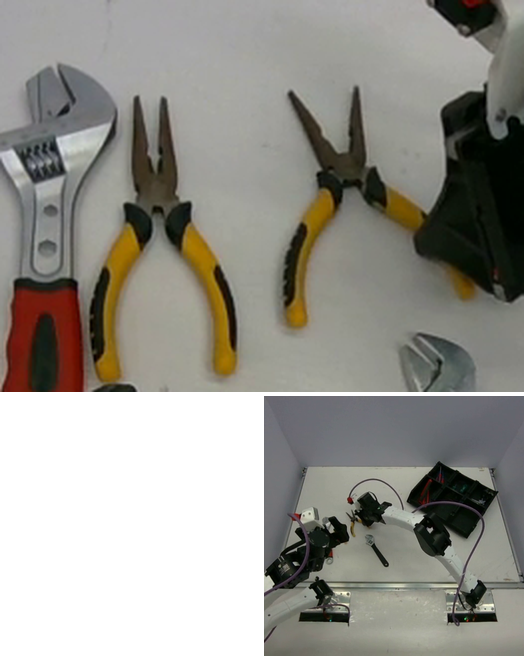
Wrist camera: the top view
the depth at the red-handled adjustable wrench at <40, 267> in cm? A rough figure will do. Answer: approximately 41 cm
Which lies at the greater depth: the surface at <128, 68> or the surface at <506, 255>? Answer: the surface at <128, 68>
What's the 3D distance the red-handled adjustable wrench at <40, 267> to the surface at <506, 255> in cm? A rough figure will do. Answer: approximately 23 cm
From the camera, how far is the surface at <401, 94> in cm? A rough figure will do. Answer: approximately 50 cm
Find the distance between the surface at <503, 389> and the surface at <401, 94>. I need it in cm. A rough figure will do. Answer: approximately 19 cm
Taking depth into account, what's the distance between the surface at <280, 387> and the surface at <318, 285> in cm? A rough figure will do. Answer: approximately 6 cm
